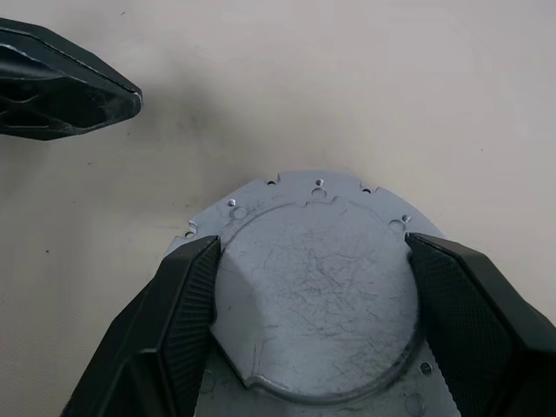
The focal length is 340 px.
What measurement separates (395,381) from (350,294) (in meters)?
0.022

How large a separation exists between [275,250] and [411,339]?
0.133 feet

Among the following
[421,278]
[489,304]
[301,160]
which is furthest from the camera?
[301,160]

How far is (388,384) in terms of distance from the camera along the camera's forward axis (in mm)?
79

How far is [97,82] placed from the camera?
0.109m

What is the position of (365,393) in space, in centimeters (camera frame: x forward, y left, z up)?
(7.6, -2.0, -4.2)

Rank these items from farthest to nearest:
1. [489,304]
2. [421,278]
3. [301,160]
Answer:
[301,160], [421,278], [489,304]

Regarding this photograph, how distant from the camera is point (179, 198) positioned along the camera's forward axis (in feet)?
0.445

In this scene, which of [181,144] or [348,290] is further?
[181,144]

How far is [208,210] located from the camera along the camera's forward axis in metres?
0.108

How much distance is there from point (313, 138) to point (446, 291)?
9.3 cm

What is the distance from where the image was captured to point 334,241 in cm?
9.6

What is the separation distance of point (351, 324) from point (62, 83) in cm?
10.9

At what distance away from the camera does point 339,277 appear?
0.298 feet

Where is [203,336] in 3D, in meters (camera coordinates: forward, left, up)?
(0.078, 0.017, -0.029)

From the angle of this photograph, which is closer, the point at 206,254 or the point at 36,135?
the point at 206,254

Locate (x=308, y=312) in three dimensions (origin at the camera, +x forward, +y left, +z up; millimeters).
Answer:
(86, -8, -26)

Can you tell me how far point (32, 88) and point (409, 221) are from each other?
0.396ft

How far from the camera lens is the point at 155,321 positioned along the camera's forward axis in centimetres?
6.1

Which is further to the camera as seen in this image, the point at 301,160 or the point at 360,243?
the point at 301,160

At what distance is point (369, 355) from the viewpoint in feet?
0.264

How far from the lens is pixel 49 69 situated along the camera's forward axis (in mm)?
101
